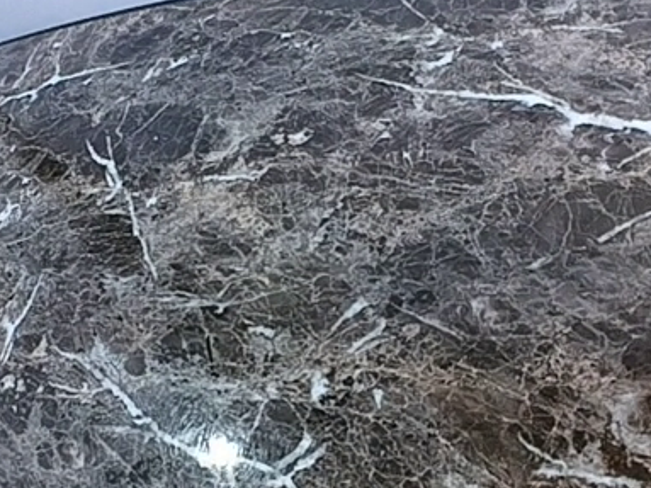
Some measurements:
* **distance from camera to the spot at (429, 135):** 33.9 centimetres
* **which nearer the spot at (361, 342) or the spot at (503, 471):** the spot at (503, 471)
* **the spot at (352, 68)/the spot at (160, 381) farther from lens:** the spot at (352, 68)
* **3D dist the spot at (352, 68) to the spot at (376, 337):** 19.4 centimetres
* **the spot at (418, 305) distance from viewpoint:** 28.8 centimetres
* **measured depth of the spot at (376, 337):** 28.7 centimetres
